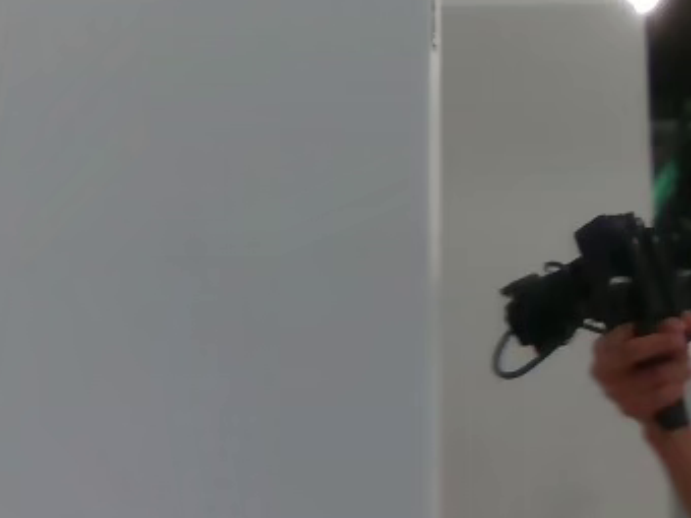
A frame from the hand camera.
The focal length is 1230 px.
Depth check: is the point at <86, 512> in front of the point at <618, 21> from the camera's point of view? yes
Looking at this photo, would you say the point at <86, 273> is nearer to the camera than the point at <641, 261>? yes
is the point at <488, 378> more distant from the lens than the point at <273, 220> yes
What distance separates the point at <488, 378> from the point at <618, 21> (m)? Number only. 0.653
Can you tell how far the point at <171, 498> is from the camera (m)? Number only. 0.852
